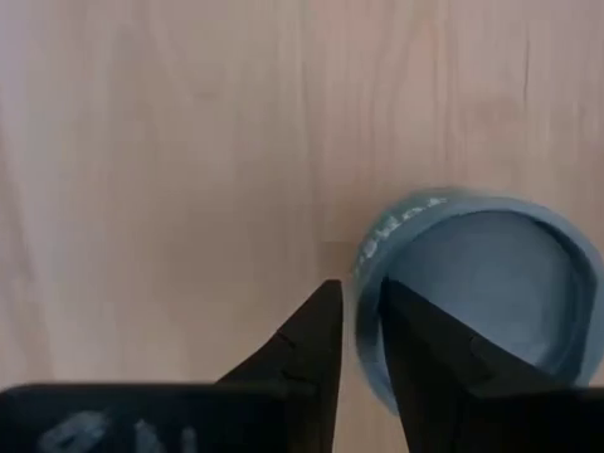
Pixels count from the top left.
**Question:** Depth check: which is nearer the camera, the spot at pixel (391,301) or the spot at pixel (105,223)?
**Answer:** The spot at pixel (391,301).

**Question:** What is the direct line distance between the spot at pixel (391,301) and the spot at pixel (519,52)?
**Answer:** Around 8.6 centimetres.

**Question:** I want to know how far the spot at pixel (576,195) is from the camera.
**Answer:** Around 12.4 centimetres.

